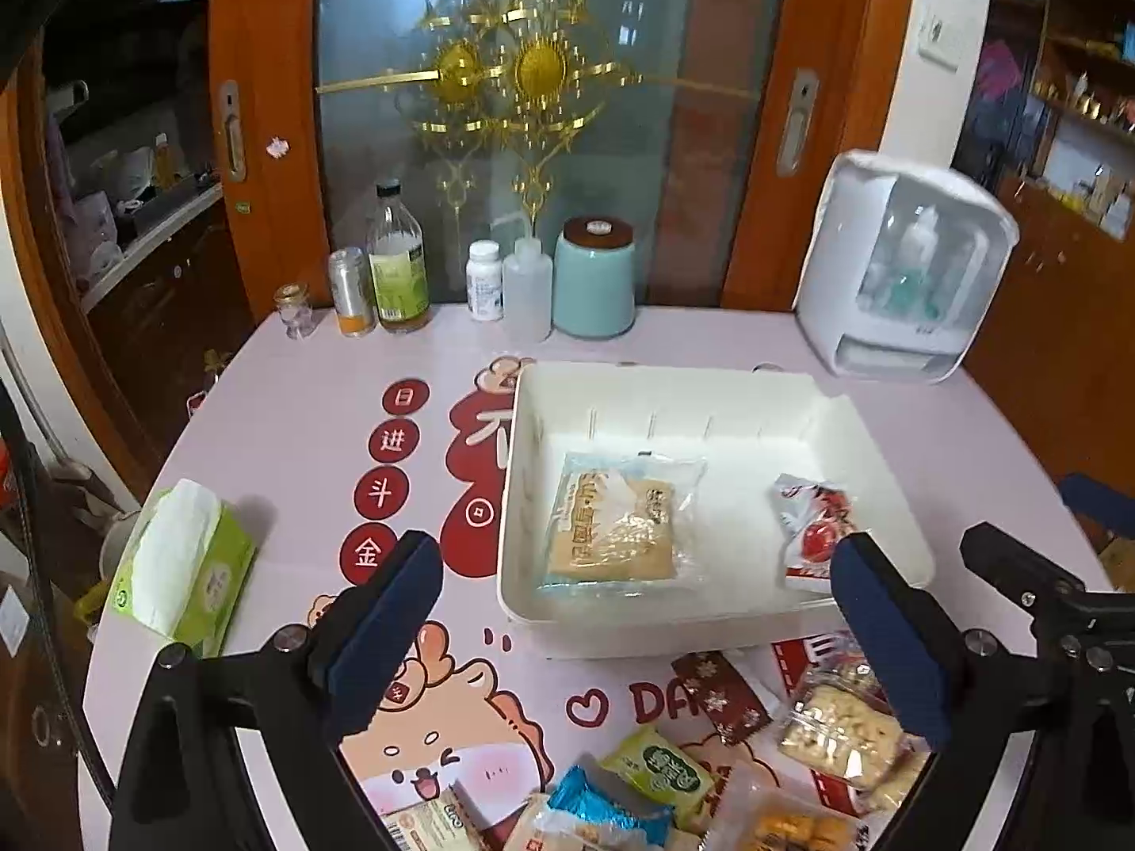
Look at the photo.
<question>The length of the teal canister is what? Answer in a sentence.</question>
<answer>The span of the teal canister along its longest direction is 155 mm.</answer>
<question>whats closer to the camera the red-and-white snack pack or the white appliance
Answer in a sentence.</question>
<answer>Out of the red-and-white snack pack and the white appliance, closest to the camera is the red-and-white snack pack.</answer>
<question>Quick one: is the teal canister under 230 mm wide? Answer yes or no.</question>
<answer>yes</answer>
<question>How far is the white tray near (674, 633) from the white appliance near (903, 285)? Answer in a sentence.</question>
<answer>The vector from the white tray to the white appliance has a length of 524 mm.</answer>
